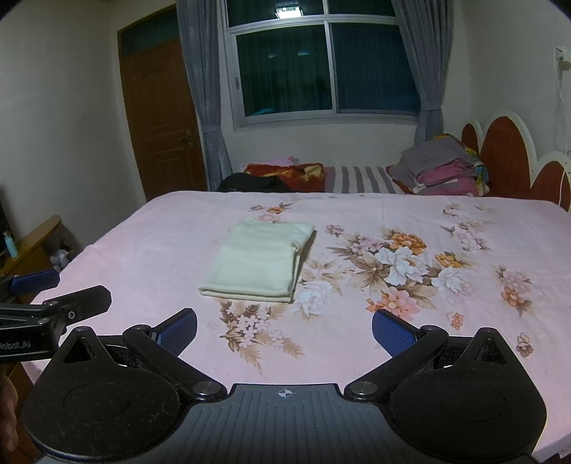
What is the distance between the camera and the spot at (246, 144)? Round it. 7 feet
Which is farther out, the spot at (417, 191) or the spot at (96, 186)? the spot at (96, 186)
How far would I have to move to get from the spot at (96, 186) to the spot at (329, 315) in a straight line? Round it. 8 feet
